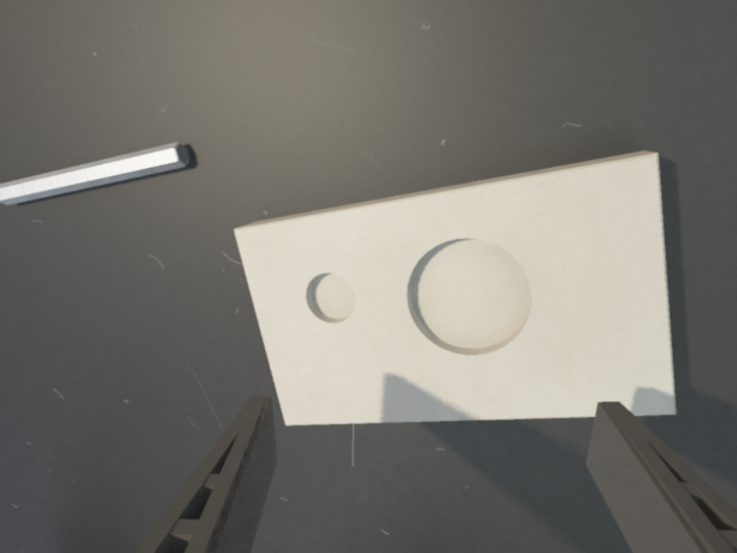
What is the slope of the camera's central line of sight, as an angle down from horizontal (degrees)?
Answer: 67
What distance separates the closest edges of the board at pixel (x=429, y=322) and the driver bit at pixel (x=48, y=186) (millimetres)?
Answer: 25
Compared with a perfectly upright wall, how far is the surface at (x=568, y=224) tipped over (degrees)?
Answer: 90
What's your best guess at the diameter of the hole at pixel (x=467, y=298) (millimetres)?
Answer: 30
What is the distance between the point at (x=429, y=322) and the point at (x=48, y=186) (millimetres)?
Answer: 126
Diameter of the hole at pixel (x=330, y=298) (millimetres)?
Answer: 14
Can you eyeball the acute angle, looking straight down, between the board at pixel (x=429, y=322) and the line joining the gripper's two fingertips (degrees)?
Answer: 12
